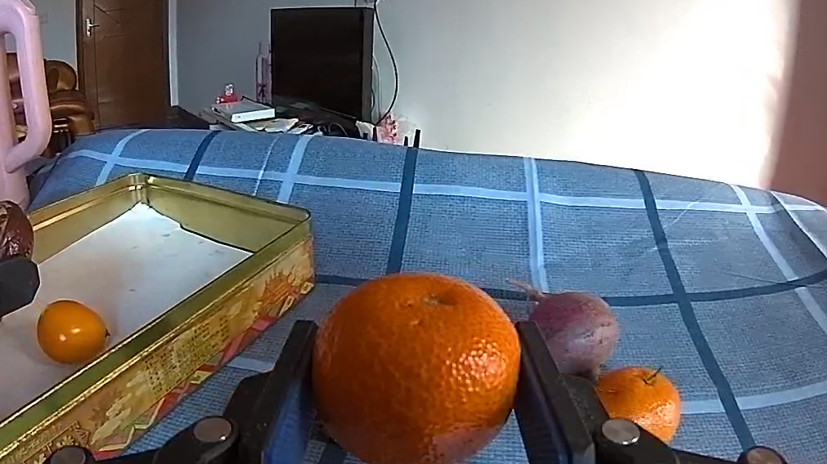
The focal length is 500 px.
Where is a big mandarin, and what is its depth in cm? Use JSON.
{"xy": [416, 358], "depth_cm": 9.2}
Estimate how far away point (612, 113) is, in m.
1.28
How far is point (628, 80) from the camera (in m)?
1.22
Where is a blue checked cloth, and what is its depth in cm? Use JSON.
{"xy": [794, 336], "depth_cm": 25.6}
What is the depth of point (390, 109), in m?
1.95
